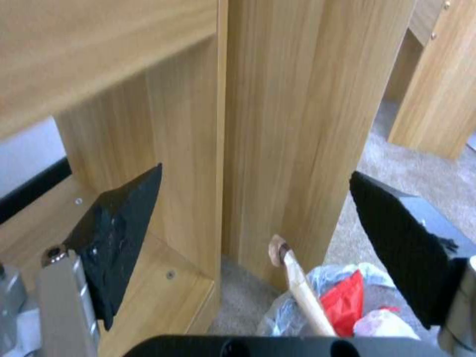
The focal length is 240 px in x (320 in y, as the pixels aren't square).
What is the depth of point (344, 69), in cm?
27.5
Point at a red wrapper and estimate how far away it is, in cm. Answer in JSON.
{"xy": [347, 304], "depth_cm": 22.9}
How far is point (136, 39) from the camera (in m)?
0.158
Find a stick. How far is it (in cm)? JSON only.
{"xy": [303, 290], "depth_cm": 21.6}
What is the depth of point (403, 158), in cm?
87.0
